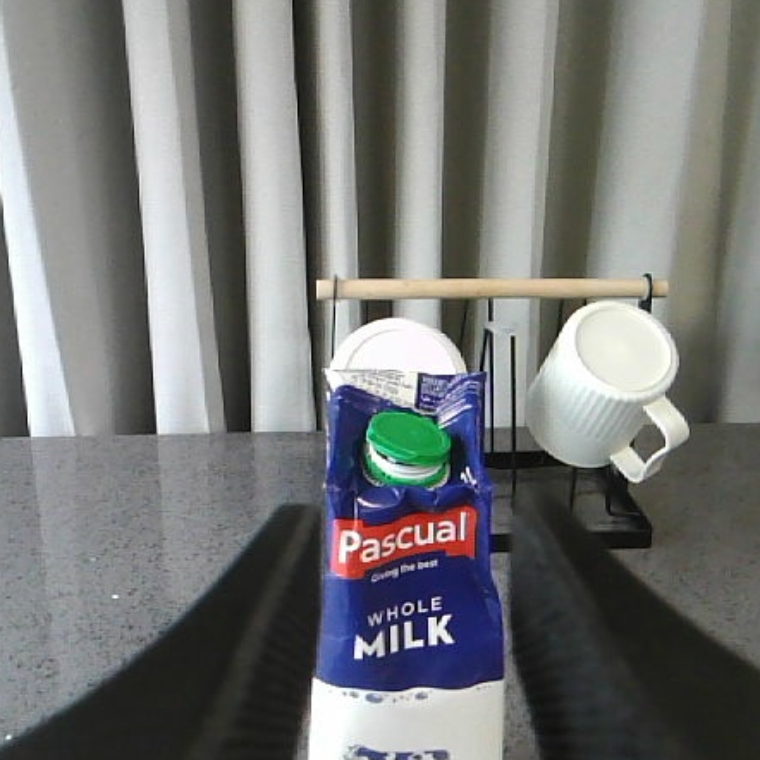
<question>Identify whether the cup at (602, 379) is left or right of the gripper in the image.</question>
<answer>Right.</answer>
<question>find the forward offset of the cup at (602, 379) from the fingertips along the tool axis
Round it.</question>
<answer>Approximately 39 cm.</answer>
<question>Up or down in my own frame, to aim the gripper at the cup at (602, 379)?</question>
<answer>Down.</answer>
